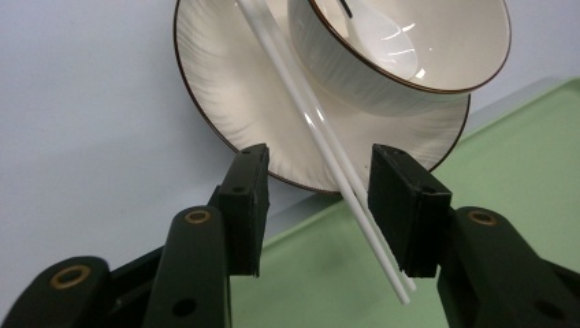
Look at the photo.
Q1. Could you estimate how far point (151, 45) is from the camera? (Unit: millimeters) Digits only.
A1. 178

Q2. If you measured straight from point (151, 45) to point (237, 75) with a ruler, what would you get? (Unit: millimeters) Digits only.
A2. 55

Q3. Could you estimate how far point (491, 178) is from the camera? (Unit: millimeters) Digits only.
A3. 208

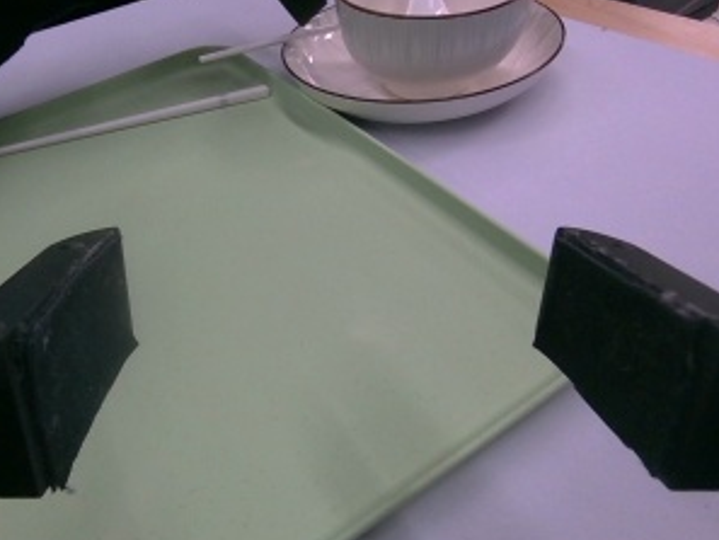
Q4. Could you estimate how far point (284, 180) is from the camera? (Unit: millimeters) Digits only.
A4. 299

Q5. If you measured straight from point (712, 61) to point (284, 180) with a ruler, what would you get? (Unit: millimeters) Digits only.
A5. 286

Q6. Could you estimate how far point (422, 422) is from the camera? (Unit: millimeters) Digits only.
A6. 190

